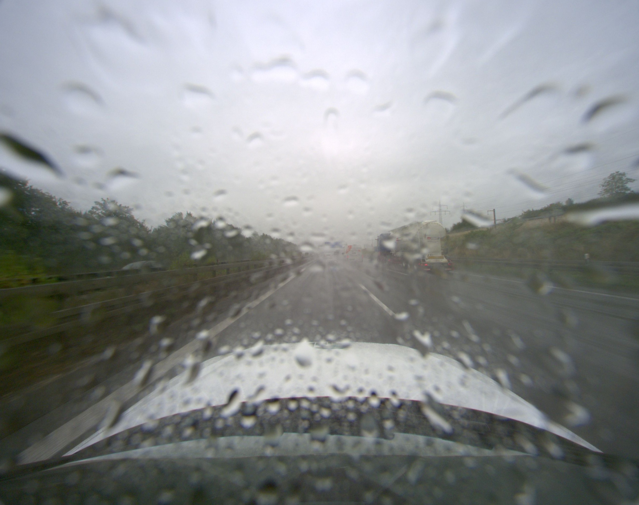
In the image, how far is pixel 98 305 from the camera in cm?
411

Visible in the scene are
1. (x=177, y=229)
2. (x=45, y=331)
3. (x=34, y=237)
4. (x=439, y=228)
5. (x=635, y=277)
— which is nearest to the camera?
(x=45, y=331)

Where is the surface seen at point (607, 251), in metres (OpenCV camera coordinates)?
(16.50, 0.04, 13.93)

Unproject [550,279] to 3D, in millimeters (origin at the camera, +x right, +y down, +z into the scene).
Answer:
(12247, 1498, 12914)

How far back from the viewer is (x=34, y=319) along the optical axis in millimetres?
3295

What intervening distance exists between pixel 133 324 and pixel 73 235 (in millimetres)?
31889

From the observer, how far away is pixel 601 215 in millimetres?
17563

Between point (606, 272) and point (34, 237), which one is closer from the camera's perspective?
point (606, 272)

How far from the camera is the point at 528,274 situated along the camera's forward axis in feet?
46.7

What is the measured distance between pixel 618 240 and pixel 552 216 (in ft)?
27.8

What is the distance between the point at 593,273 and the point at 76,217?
45.3 metres

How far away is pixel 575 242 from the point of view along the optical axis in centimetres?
1634

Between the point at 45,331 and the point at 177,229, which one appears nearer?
the point at 45,331

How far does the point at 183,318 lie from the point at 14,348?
2.83 meters

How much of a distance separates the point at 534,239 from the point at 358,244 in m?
15.6

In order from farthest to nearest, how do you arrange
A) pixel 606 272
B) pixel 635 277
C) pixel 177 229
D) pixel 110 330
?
pixel 177 229 > pixel 606 272 > pixel 635 277 > pixel 110 330

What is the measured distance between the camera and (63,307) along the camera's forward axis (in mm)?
3874

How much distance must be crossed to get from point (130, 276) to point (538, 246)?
25.1m

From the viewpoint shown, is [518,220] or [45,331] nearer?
[45,331]

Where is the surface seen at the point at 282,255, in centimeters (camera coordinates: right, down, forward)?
(-447, 42, 2552)

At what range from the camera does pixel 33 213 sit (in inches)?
943

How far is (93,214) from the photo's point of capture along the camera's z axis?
33.3 meters

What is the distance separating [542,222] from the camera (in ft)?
79.3
